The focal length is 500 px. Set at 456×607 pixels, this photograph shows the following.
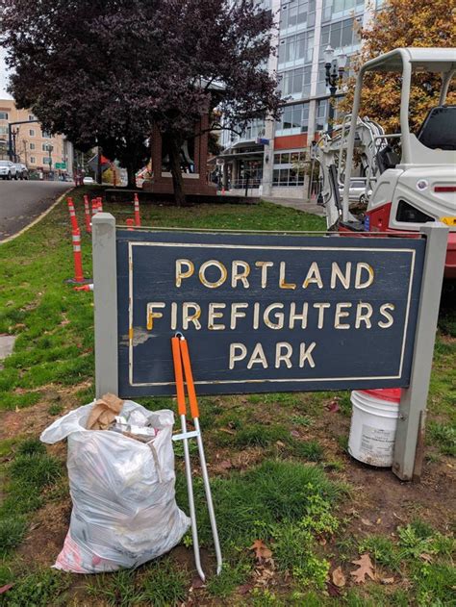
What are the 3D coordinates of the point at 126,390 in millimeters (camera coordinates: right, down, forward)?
(-544, 464, 2672)

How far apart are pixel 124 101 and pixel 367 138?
8.44 m

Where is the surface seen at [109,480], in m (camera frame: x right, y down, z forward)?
(-0.52, 0.77, 2.16)

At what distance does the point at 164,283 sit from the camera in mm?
2594

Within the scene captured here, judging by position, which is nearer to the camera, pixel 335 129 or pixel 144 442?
pixel 144 442

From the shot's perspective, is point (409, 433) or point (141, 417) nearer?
point (141, 417)

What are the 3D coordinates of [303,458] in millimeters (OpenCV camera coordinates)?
(507, 1039, 3346)

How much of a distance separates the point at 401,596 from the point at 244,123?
18.5m

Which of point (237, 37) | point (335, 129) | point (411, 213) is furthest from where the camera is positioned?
point (237, 37)

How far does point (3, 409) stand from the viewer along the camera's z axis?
13.0ft

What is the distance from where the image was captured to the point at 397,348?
9.93ft

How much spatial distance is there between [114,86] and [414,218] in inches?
461

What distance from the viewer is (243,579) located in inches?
91.9

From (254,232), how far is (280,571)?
1.71 metres

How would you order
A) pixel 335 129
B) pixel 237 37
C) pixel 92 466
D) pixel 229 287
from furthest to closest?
1. pixel 237 37
2. pixel 335 129
3. pixel 229 287
4. pixel 92 466

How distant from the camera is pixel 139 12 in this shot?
14297 millimetres

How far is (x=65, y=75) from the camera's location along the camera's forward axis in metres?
16.0

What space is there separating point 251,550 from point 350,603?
0.53 meters

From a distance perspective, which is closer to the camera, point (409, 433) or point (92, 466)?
point (92, 466)

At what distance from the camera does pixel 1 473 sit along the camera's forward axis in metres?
3.06

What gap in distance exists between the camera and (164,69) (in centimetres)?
1494

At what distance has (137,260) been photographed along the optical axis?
2.54m

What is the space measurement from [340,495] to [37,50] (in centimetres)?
1849
